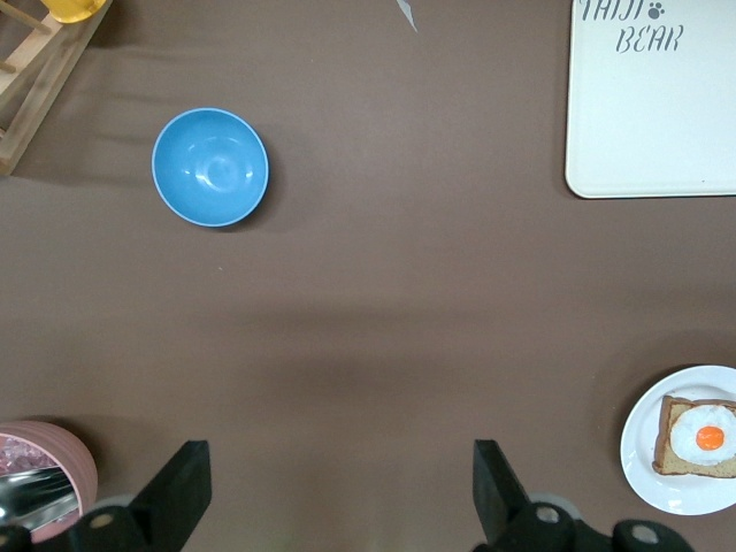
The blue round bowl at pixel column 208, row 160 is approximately 136 mm in width.
